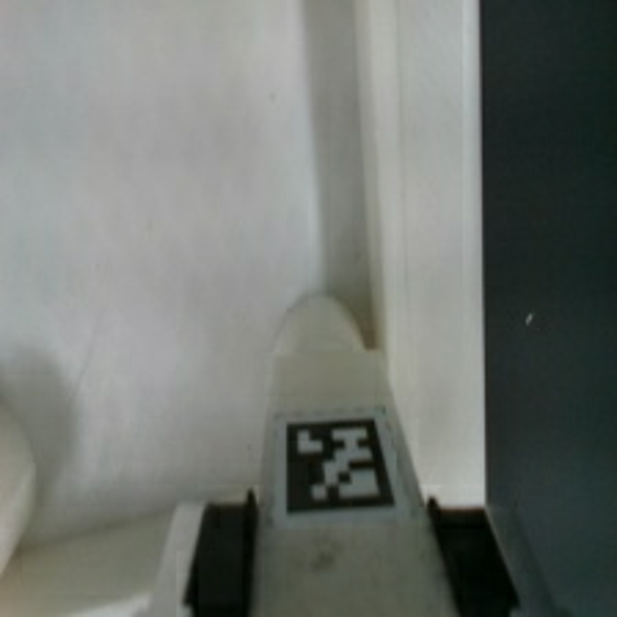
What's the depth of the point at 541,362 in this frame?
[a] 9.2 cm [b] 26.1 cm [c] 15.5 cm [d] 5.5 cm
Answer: c
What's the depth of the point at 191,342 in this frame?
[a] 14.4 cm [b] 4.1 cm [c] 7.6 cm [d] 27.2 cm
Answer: a
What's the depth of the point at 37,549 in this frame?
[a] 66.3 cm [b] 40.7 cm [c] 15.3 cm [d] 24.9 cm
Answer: c
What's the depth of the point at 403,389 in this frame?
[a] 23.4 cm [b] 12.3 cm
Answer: b
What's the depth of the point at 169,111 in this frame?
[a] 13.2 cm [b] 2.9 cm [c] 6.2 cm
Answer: a
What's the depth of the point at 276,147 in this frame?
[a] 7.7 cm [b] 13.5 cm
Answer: b
